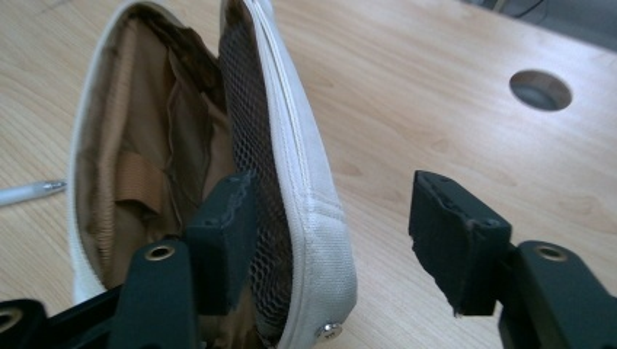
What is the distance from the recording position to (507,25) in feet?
1.035

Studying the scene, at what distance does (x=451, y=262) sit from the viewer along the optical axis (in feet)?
0.247

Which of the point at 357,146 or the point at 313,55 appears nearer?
the point at 357,146

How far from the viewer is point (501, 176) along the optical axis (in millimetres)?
230

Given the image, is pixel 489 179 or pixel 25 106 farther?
pixel 25 106

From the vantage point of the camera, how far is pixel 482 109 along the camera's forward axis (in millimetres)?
262

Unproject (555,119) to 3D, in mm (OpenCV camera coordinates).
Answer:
(201, -44, 254)

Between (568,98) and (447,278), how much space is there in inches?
11.03

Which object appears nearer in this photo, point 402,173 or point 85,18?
point 402,173

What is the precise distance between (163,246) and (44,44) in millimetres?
381

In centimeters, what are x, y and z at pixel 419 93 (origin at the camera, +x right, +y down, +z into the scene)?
(9.7, -7.0, 27.3)

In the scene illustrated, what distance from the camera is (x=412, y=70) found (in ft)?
0.944

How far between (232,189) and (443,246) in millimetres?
56

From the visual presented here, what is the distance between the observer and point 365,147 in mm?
247

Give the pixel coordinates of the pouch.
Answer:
(291, 146)

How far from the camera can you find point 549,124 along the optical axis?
25.2 centimetres

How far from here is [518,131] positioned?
0.250m

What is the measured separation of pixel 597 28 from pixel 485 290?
5.608 ft
